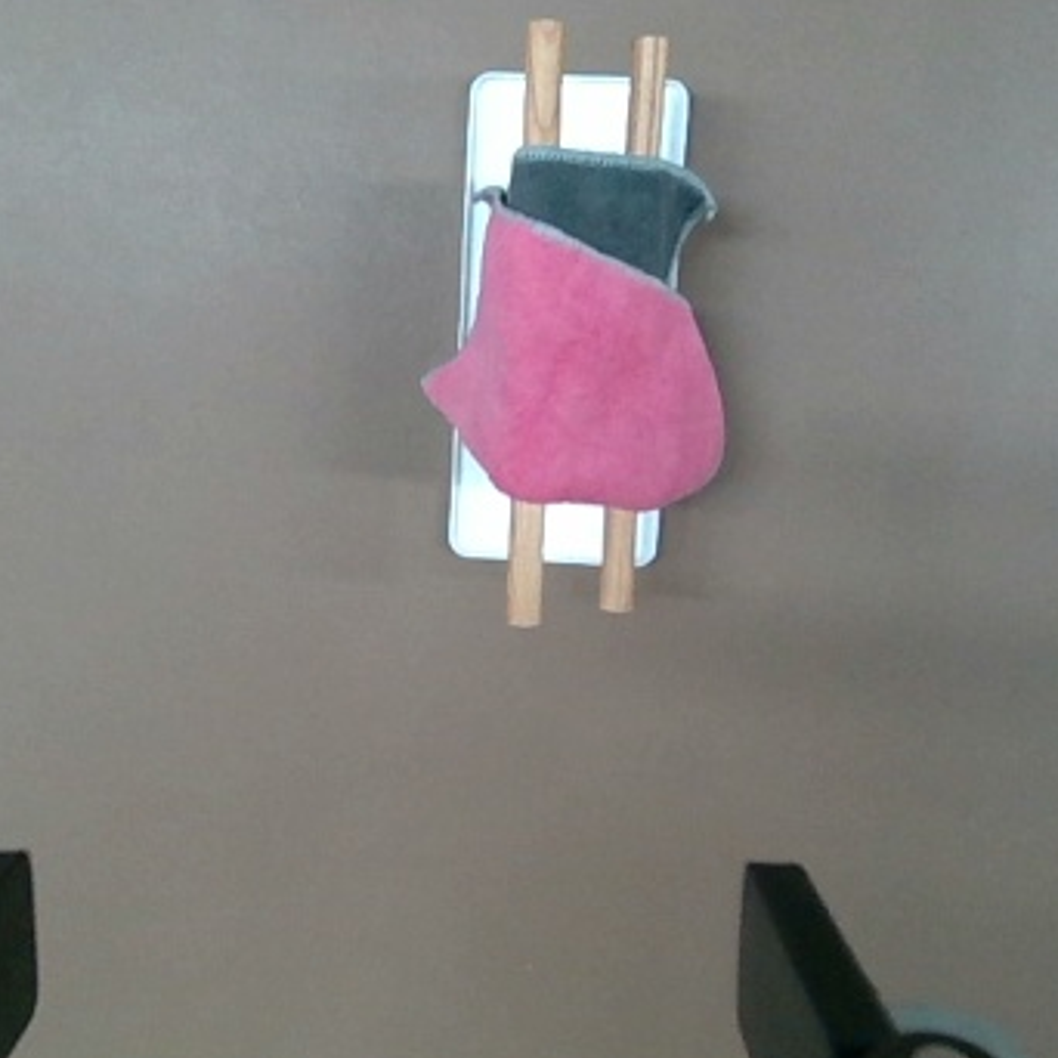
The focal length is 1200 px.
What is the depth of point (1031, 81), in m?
0.574
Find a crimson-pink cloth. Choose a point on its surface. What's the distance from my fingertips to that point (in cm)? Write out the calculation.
Where the fingertips would meet: at (392, 927), depth ≈ 16.4 cm
Crimson-pink cloth: at (576, 391), depth ≈ 47.8 cm
Forward = object depth - fingertip depth = 47.8 - 16.4 = 31.4 cm
Right of the fingertips ≈ 5.4 cm
Down from the fingertips ≈ -9.5 cm
Distance = sqrt(forward^2 + right^2 + down^2) = sqrt(31.4^2 + 5.4^2 + (-9.5)^2) = 33.2 cm
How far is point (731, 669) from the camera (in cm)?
62.4
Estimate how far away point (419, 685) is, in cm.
63.5
